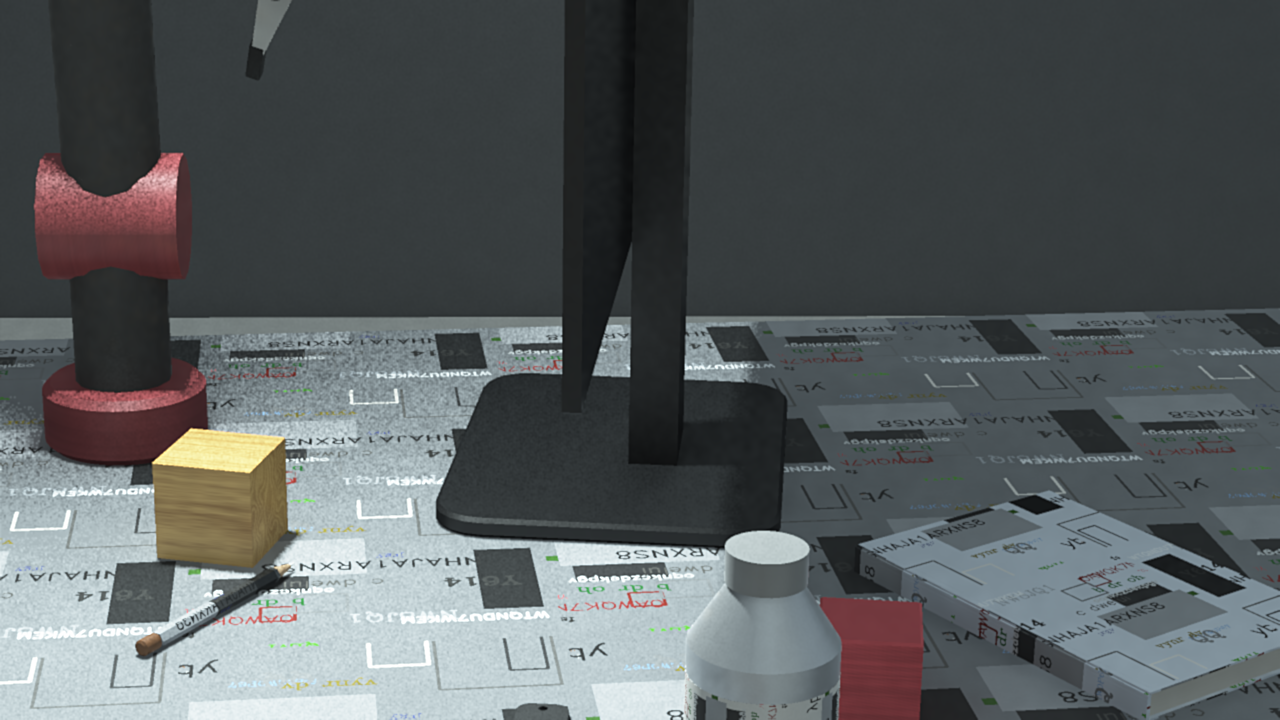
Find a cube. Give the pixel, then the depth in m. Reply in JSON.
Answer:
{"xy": [220, 497], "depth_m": 1.114}

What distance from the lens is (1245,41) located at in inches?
146.89

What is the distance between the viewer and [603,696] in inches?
39.50

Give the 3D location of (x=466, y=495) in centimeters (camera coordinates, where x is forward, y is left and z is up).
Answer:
(118.6, 8.6, -6.7)

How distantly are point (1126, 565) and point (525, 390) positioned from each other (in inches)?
14.72

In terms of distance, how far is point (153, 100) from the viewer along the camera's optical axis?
1209 millimetres

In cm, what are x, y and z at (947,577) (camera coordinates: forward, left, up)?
(109.3, -14.0, -9.9)

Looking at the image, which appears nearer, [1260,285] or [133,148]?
[133,148]

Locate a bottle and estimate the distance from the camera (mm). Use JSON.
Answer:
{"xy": [763, 639], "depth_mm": 843}

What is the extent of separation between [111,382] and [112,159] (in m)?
0.120

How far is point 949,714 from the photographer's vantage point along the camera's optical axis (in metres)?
0.993

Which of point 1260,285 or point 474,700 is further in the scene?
point 1260,285

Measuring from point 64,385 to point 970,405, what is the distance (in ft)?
1.629

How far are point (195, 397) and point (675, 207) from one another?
0.907 feet

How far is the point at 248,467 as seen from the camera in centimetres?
111.3

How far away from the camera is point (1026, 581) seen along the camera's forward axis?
1090 millimetres

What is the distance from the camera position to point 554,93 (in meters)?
3.688

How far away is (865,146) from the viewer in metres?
3.746

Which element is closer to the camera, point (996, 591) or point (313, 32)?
point (996, 591)
